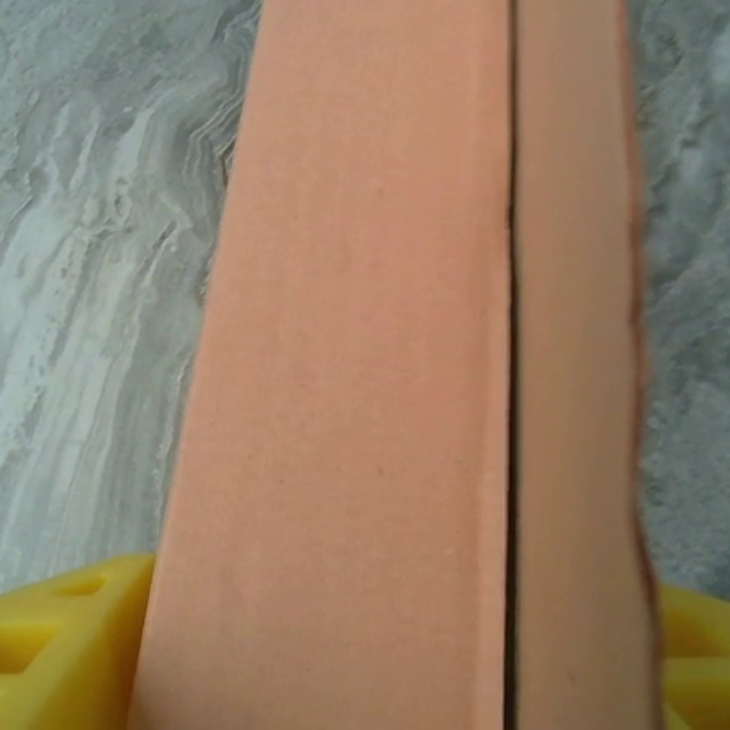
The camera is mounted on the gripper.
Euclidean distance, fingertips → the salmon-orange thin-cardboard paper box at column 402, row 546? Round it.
The gap is 1 in.

